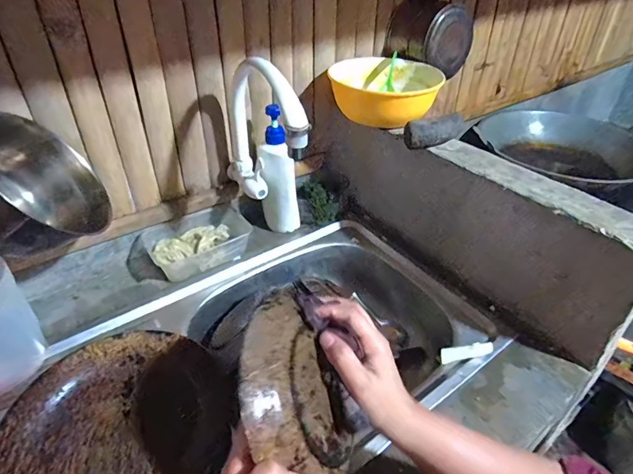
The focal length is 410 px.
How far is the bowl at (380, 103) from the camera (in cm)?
77.3
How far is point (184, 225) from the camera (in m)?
0.712
